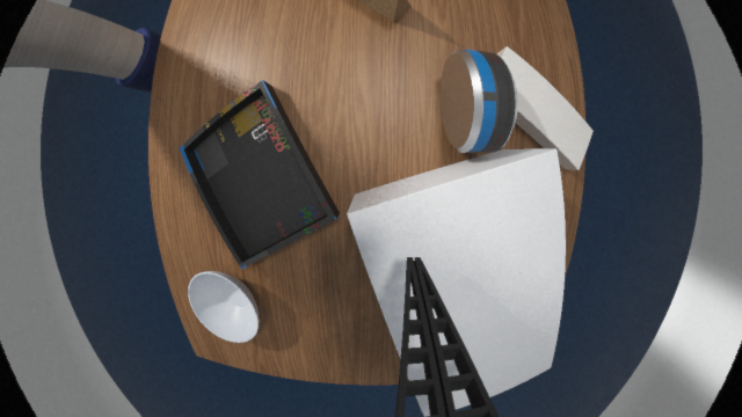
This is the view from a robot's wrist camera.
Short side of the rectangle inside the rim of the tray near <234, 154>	10.6 centimeters
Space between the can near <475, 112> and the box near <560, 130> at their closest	0.6 centimeters
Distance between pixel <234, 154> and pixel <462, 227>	21.7 centimeters
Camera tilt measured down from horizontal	78°
